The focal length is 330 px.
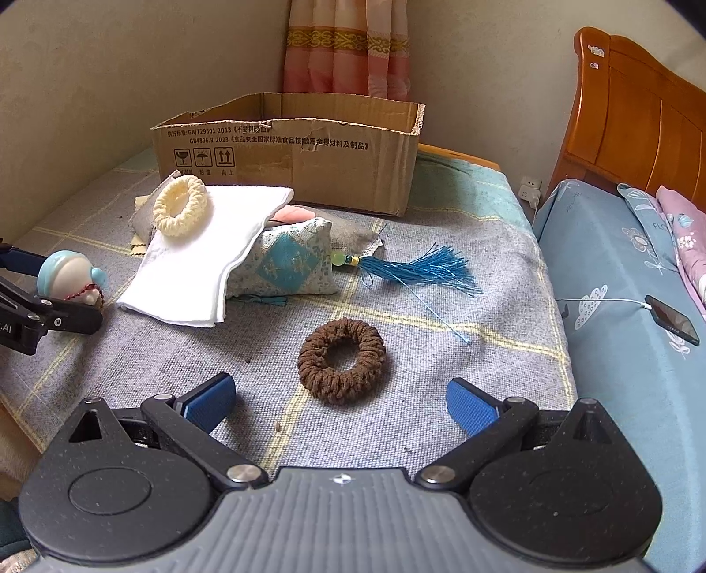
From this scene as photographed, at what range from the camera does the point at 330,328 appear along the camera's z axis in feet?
0.54

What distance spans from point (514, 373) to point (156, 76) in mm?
628

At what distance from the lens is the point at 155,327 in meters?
0.17

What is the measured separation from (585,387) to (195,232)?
675 millimetres

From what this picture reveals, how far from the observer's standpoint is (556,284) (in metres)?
0.77

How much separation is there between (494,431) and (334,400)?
0.08 m

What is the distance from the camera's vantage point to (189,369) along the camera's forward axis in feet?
0.51

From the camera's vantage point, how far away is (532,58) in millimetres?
779

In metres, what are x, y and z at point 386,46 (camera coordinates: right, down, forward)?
(0.117, -0.696, 0.689)

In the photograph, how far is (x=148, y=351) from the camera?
160mm

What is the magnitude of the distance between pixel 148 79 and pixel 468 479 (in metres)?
0.62

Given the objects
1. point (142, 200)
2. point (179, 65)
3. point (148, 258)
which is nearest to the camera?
point (148, 258)

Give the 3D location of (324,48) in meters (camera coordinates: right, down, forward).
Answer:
(-0.049, -0.672, 0.679)

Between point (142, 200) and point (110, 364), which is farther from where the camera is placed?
point (142, 200)

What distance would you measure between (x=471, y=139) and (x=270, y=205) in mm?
1163

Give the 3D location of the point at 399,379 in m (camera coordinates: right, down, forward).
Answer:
(0.027, 0.038, 0.156)

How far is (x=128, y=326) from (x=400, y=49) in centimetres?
99.7

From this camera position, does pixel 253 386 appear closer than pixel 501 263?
Yes

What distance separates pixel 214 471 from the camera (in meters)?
0.06

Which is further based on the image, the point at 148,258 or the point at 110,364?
the point at 148,258

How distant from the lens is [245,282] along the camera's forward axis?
7.25 inches

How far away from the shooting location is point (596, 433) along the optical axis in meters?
0.07

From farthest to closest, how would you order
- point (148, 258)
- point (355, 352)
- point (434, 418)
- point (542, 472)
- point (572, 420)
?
1. point (148, 258)
2. point (355, 352)
3. point (434, 418)
4. point (572, 420)
5. point (542, 472)
